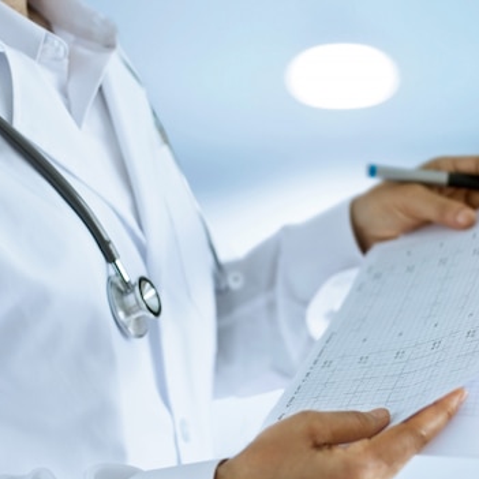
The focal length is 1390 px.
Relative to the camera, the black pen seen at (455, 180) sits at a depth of 1.12 meters.
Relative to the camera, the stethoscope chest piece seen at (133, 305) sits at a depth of 0.96 meters.
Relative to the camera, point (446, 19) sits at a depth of 1.38 meters.
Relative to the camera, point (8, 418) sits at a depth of 0.92 meters.
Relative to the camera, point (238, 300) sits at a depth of 1.22 meters.
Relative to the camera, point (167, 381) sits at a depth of 1.01 meters.
